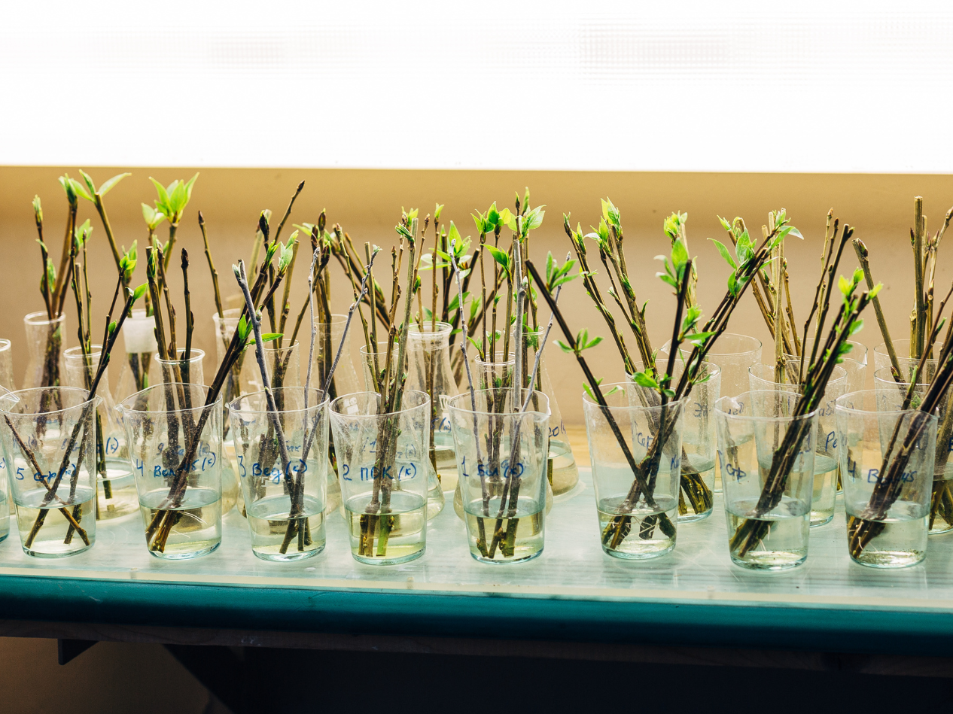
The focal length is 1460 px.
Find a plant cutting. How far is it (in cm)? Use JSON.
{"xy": [208, 411], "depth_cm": 100.6}
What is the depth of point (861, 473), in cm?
98.7
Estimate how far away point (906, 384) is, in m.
1.038
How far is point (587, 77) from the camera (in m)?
1.237
